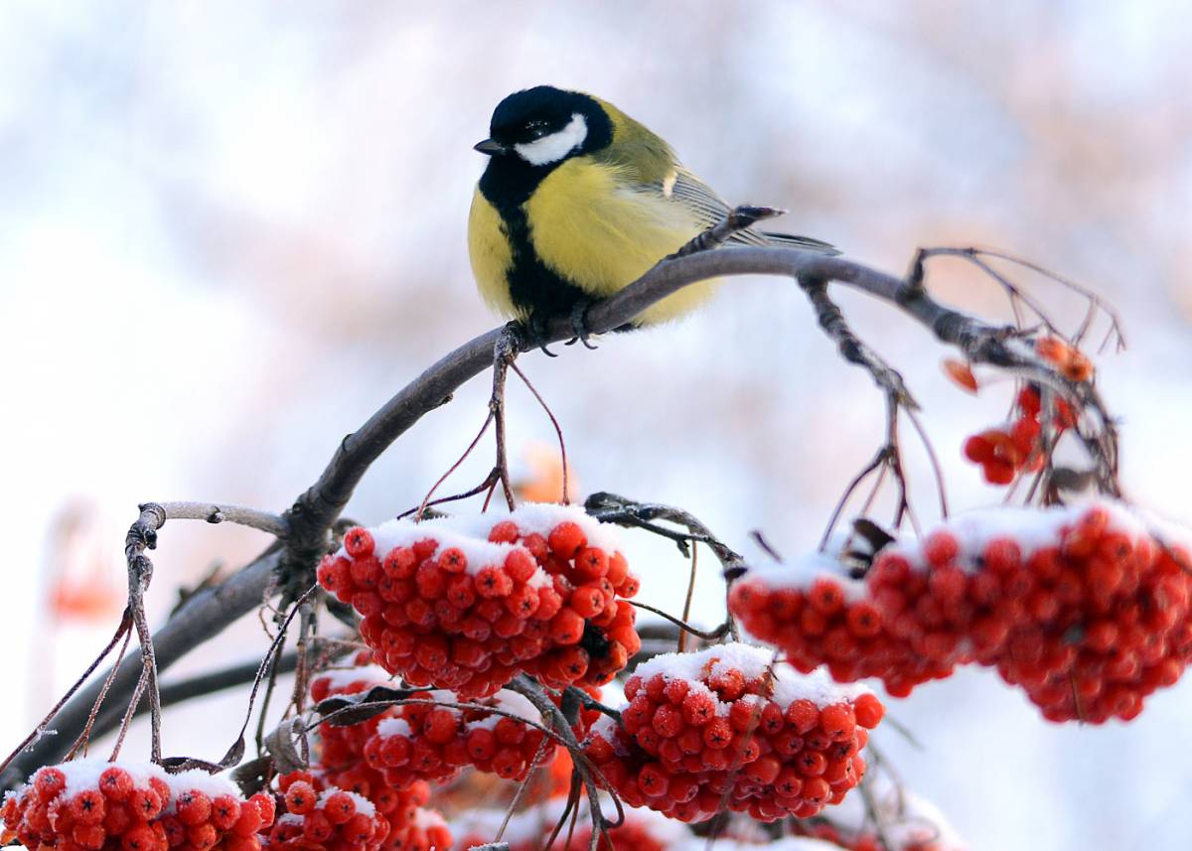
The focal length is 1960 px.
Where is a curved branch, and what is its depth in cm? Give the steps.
Pixel: (614, 317)
Opposite edges: (292, 507), (1007, 329)
Size in pixels = √((1007 − 292)² + (507 − 329)²) = 737 px
Physical size ≈ 17.8 cm
Depth = focal length × physical size ÷ size in pixels = 1960 × 17.8 ÷ 737 = 47.3 cm
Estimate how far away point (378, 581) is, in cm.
41.6
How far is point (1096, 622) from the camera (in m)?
0.365
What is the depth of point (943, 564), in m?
0.365
